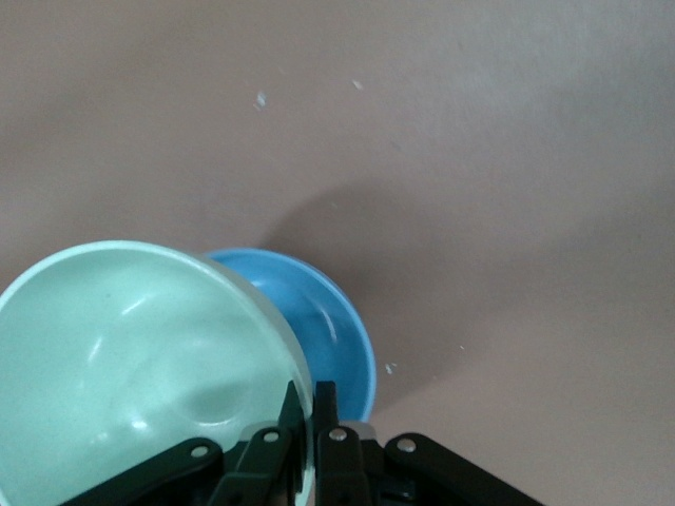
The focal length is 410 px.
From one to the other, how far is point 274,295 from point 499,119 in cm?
16.0

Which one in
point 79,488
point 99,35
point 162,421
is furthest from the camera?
point 99,35

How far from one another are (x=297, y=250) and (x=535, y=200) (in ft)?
0.47

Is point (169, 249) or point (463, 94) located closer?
point (169, 249)

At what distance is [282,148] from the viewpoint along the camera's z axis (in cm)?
24.7

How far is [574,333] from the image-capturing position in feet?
0.79

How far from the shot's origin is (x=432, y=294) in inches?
9.81

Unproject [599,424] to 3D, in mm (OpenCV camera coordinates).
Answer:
(159, 104, 247)

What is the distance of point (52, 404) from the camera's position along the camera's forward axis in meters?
0.15

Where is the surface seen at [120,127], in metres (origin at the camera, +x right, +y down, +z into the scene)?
(-0.140, -0.082, 0.258)

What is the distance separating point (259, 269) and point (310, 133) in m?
0.09

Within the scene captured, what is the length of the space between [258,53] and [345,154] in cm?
7.9

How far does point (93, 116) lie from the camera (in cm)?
25.9

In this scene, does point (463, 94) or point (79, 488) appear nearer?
point (79, 488)

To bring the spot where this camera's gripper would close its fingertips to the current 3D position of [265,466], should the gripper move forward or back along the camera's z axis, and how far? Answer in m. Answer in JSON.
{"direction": "back", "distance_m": 0.064}

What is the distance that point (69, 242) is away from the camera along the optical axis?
277 mm

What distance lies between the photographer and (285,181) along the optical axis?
0.25 meters

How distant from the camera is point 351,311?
215 mm

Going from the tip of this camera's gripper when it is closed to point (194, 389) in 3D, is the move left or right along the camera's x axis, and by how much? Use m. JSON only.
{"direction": "left", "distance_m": 0.052}

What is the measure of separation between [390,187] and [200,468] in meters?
0.18

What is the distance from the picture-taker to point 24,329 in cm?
14.2

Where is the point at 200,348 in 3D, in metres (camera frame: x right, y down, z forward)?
(-0.059, 0.040, 0.172)

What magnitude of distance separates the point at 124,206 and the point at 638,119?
309 millimetres

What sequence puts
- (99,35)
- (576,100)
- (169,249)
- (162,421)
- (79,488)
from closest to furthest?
(169,249) → (79,488) → (162,421) → (576,100) → (99,35)

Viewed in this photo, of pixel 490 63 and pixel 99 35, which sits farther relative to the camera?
pixel 99 35

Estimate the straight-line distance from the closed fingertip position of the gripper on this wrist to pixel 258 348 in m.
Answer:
0.03

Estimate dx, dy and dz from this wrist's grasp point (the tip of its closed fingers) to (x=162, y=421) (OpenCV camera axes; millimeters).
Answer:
(-66, 12, 12)
